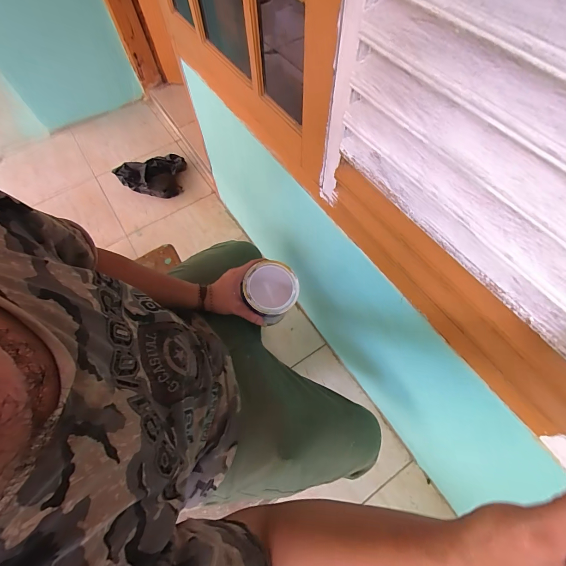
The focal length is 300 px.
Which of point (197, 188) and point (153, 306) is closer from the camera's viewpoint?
point (153, 306)

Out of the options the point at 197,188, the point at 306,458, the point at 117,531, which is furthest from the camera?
the point at 197,188

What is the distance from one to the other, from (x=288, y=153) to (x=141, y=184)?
0.958 meters

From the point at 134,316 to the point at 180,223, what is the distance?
981mm

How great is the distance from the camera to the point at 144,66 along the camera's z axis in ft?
5.240

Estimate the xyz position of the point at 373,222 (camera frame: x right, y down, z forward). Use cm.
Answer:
(13.3, -8.9, 44.8)

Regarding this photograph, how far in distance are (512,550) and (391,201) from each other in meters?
0.327

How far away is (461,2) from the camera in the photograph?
0.214 meters

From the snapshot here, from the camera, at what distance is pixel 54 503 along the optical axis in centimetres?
17.4

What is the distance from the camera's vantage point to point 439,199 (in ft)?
1.043

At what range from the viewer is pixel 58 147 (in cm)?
158.5

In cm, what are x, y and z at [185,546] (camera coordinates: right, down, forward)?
(-7.8, 21.0, 24.2)

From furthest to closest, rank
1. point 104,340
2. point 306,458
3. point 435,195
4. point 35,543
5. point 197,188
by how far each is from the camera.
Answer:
point 197,188, point 306,458, point 435,195, point 104,340, point 35,543

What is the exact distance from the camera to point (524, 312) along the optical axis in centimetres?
29.7

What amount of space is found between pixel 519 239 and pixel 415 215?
0.358ft

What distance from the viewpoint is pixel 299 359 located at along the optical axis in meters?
0.974

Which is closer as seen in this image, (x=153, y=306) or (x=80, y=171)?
(x=153, y=306)

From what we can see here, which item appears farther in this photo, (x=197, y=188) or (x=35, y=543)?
(x=197, y=188)

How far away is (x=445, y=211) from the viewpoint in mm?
319

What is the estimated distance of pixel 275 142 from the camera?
22.92 inches

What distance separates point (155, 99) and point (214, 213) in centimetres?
87.9

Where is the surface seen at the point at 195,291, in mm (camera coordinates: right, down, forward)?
(-158, 15, 549)

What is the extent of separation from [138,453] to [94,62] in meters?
2.113
